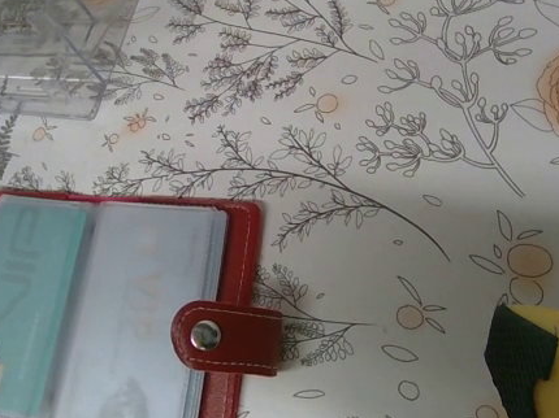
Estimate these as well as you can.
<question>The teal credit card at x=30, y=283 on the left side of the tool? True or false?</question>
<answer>true</answer>
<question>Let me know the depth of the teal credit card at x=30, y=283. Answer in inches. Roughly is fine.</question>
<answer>9 inches</answer>
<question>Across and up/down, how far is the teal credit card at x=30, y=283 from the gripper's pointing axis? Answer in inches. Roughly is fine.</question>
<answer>4 inches to the left, 3 inches down</answer>
